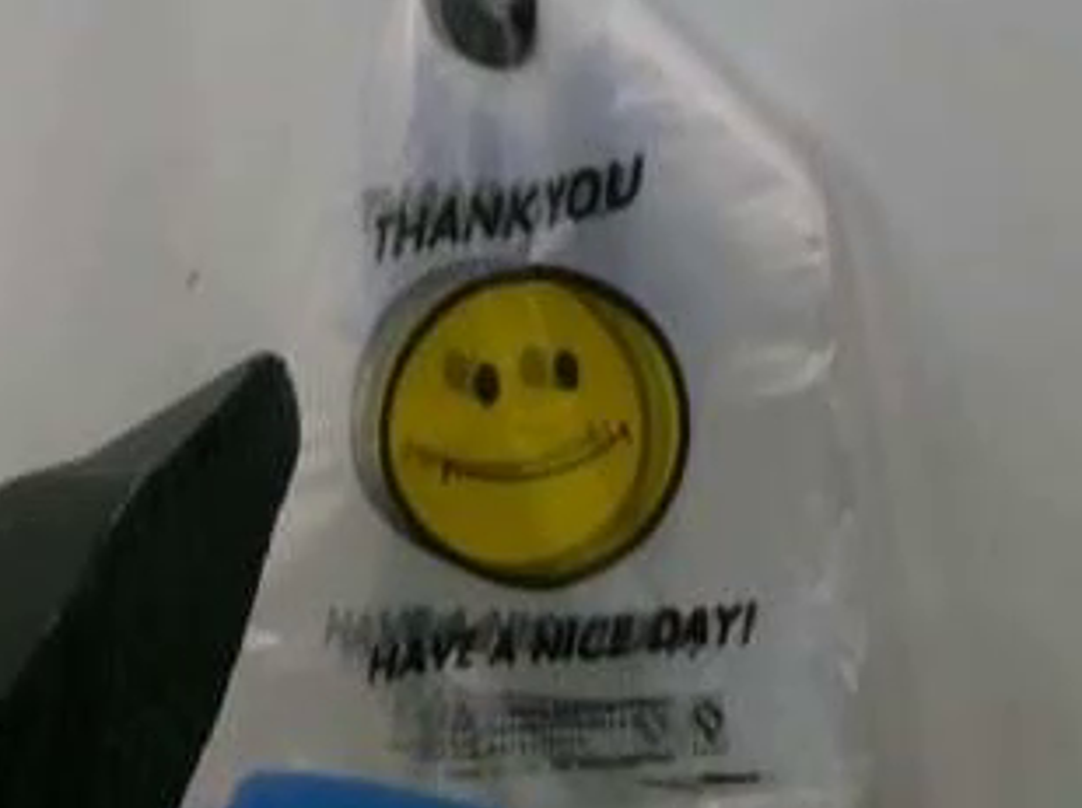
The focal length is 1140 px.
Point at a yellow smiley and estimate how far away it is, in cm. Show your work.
Position in the image: (526, 390)
Edges: (362, 426), (684, 426)
Apparent size = 684 − 362 = 322 px
Physical size ≈ 16.5 cm
Distance = focal length × physical size ÷ apparent size = 1140 × 16.5 ÷ 322 = 58.4 cm
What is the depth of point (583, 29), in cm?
54.0
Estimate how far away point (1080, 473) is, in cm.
50.1
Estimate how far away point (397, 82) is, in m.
0.57
